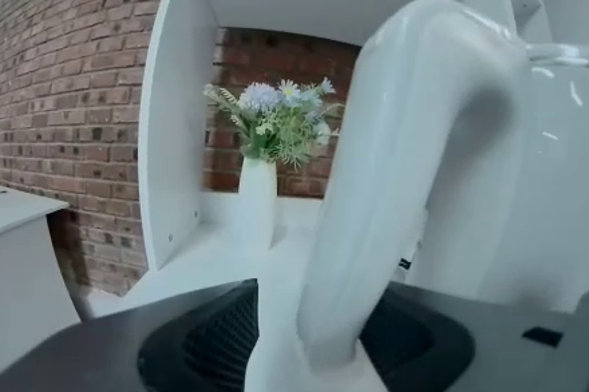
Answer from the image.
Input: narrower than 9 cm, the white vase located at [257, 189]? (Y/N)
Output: Y
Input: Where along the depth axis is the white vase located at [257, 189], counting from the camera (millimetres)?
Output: 359 mm
